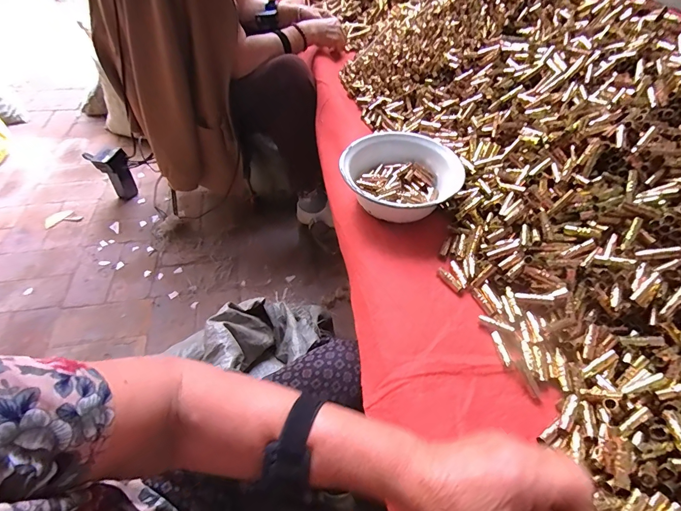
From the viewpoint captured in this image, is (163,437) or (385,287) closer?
(163,437)

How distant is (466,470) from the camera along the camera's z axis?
0.861 ft

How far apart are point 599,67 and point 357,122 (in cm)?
42.2

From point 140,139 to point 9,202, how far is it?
501 millimetres

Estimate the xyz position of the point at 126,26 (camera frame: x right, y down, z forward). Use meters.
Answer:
(-0.485, -0.519, 0.852)

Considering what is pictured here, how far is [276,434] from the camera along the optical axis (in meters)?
0.29

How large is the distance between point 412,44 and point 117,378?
0.83 meters

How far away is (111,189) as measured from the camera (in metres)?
1.30

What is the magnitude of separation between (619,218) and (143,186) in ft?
4.48

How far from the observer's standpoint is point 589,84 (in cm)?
58.7

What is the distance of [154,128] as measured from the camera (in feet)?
3.65

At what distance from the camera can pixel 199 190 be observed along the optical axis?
112.2 cm

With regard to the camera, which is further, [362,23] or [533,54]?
[362,23]

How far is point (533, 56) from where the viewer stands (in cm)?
66.9

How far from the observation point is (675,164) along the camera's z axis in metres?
0.45

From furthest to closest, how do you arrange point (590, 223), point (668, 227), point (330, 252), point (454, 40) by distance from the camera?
point (330, 252) > point (454, 40) > point (590, 223) > point (668, 227)

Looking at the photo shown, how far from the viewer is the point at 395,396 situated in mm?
388

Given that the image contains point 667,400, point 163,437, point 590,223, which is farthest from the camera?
point 590,223

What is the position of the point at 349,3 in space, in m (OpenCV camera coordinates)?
(0.028, -0.815, 1.219)

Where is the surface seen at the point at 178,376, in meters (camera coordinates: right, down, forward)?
(-0.131, 0.098, 0.304)

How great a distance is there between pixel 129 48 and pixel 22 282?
0.69 meters

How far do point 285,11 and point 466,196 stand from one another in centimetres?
87.2

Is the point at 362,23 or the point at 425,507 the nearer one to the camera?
the point at 425,507
